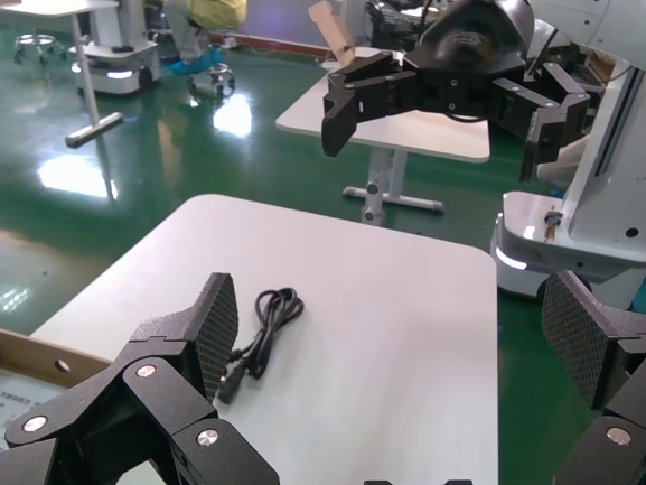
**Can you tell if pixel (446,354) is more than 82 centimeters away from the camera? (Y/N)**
N

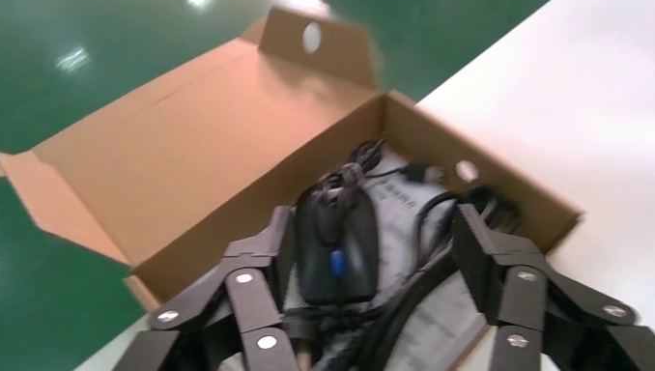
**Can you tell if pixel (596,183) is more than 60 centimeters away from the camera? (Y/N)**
N

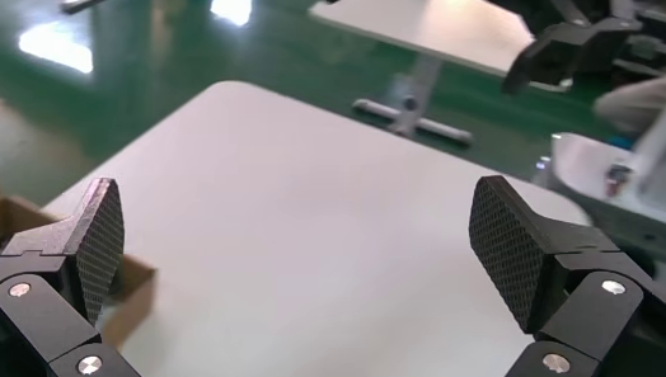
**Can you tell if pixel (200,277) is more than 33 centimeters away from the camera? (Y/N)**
Y

